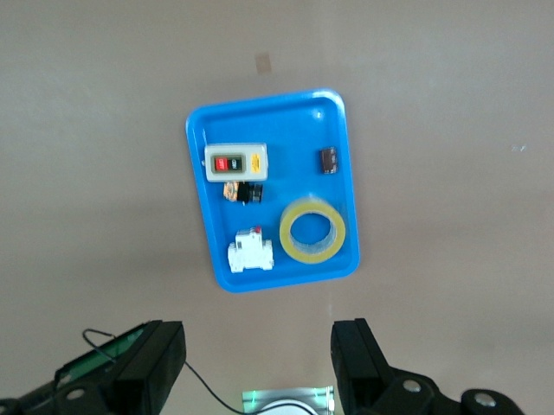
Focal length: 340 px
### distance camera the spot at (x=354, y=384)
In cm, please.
13.7 cm

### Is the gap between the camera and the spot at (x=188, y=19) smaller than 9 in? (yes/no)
no

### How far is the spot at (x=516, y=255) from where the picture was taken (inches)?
25.4 in

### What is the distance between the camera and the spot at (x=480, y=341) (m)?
0.688 m

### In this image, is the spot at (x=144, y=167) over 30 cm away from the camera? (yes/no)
yes

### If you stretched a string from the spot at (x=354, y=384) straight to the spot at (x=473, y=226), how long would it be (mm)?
597 mm

